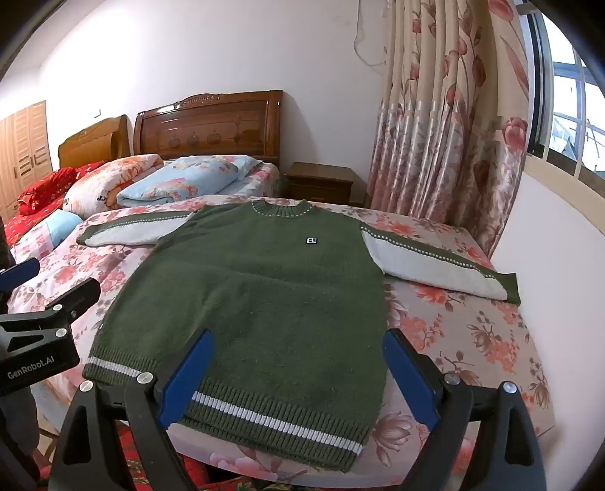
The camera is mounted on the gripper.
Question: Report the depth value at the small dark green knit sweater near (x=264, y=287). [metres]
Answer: 0.329

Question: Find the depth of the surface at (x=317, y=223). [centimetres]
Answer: 46.8

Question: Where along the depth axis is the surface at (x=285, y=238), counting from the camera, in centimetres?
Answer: 42.1

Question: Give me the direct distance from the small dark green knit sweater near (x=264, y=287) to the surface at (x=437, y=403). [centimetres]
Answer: 28.6

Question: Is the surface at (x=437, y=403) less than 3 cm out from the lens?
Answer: no

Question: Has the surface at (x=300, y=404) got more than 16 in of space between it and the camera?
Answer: no

